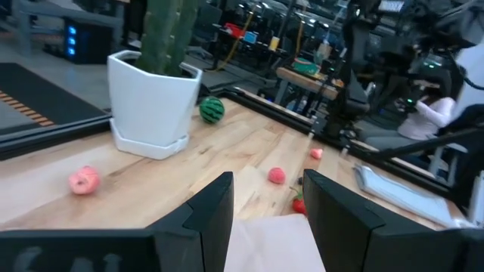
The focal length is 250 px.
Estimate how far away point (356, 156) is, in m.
0.718
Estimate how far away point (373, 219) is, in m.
0.062
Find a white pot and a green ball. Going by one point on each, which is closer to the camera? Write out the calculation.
White pot: pixel (153, 98), depth ≈ 34.7 cm
Green ball: pixel (212, 109), depth ≈ 57.4 cm
Depths: 34.7 < 57.4
Answer: white pot
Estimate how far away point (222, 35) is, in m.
4.243
